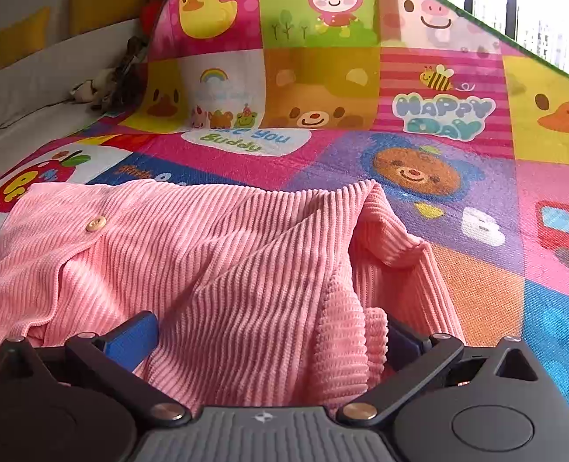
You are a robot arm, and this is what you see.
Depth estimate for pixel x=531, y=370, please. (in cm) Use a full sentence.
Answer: The z-distance from the camera to pixel x=531, y=370 is 6.5cm.
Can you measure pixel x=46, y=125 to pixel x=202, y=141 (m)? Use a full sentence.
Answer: The real-world distance between pixel x=46, y=125 and pixel x=202, y=141 is approximately 0.827m.
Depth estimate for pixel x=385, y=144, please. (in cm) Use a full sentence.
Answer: The camera is separated from pixel x=385, y=144 by 31.9cm.
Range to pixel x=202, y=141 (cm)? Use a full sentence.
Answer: From where the picture was taken, pixel x=202, y=141 is about 34.0cm away.
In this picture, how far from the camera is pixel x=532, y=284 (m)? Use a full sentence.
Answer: The camera is separated from pixel x=532, y=284 by 0.166m.
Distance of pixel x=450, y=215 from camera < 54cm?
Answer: Yep
